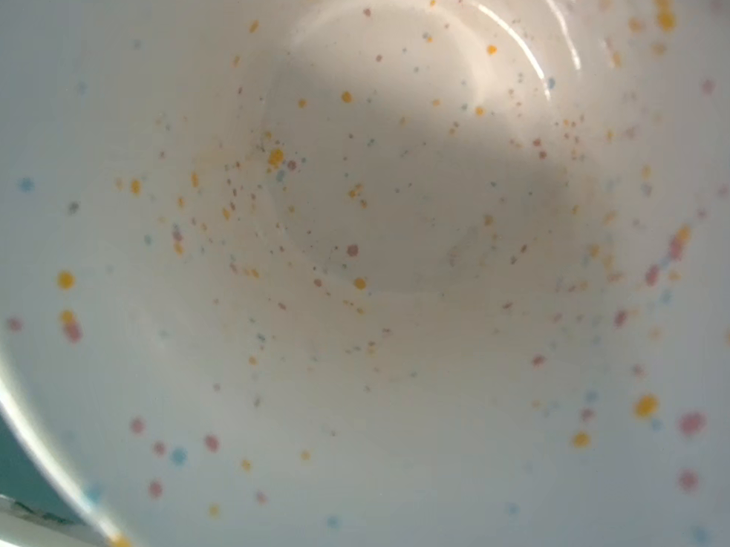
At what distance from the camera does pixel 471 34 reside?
109 mm

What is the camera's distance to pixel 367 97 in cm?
11.7

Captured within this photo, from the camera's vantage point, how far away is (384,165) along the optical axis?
12.2 cm

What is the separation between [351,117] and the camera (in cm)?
11.9

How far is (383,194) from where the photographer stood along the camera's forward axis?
124mm

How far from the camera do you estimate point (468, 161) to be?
11.9 cm

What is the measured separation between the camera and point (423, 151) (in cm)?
12.0

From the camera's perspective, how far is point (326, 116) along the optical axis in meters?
0.119

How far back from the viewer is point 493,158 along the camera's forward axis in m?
0.117
